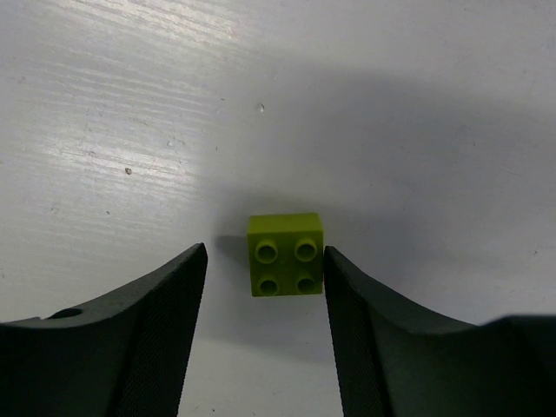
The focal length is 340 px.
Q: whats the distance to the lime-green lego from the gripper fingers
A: Approximately 0.6 inches.
